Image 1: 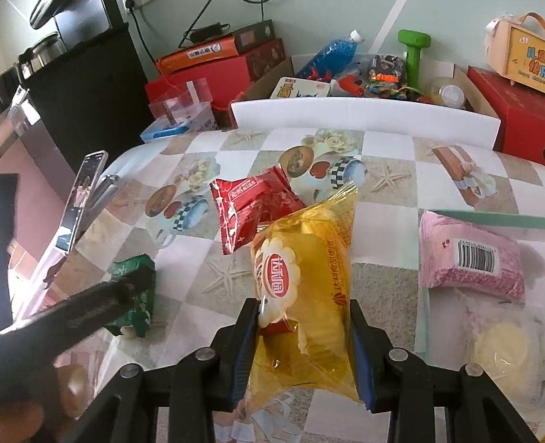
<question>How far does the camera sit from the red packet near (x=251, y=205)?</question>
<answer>about 20.1 centimetres</answer>
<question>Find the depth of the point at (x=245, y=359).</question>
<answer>about 8.1 centimetres</answer>
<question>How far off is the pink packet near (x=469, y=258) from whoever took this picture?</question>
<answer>about 12.9 centimetres</answer>
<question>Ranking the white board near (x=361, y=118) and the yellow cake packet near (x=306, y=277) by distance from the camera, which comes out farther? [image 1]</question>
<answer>the white board</answer>
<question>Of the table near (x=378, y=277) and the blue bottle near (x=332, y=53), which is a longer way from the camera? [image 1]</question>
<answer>the blue bottle</answer>
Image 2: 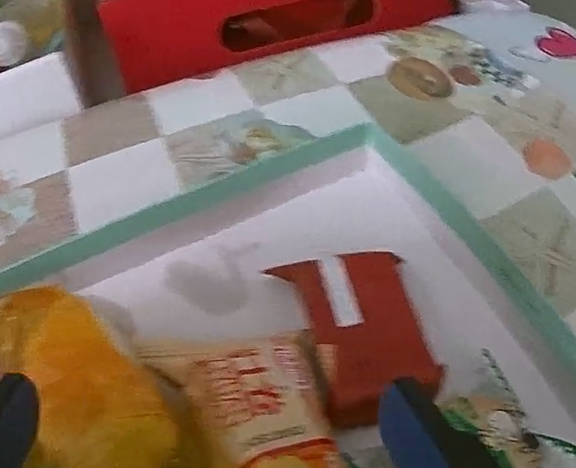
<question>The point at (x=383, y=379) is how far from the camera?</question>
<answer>about 17.0 centimetres</answer>
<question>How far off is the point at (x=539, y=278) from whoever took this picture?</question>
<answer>about 22.1 centimetres</answer>
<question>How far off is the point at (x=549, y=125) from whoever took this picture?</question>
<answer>about 27.7 centimetres</answer>
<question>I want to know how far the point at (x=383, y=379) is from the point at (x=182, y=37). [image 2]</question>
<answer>about 32.7 centimetres</answer>
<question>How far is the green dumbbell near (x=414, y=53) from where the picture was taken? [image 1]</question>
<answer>about 41.0 centimetres</answer>
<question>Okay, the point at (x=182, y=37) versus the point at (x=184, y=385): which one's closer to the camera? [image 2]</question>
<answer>the point at (x=184, y=385)</answer>
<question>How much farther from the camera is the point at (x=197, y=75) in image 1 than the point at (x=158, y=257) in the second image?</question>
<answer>25.1 centimetres</answer>
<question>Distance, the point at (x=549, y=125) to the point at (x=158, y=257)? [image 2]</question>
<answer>about 24.5 centimetres</answer>
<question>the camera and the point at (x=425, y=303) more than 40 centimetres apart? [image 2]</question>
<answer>no</answer>
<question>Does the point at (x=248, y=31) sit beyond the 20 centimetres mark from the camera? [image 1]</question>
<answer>yes</answer>
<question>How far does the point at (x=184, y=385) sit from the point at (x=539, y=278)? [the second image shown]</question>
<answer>about 17.2 centimetres</answer>
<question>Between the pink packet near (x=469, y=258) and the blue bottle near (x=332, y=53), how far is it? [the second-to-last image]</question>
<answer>about 51.0 centimetres</answer>
